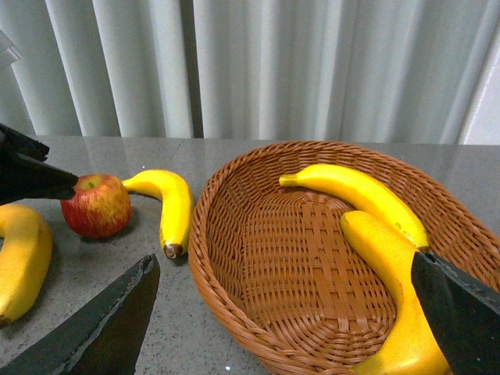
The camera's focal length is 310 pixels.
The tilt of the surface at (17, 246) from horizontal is 6°.
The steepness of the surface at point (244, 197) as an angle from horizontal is 61°.
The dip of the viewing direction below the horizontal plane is 29°.
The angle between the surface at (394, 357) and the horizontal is 29°.
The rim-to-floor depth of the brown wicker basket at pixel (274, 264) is 5.7 centimetres.
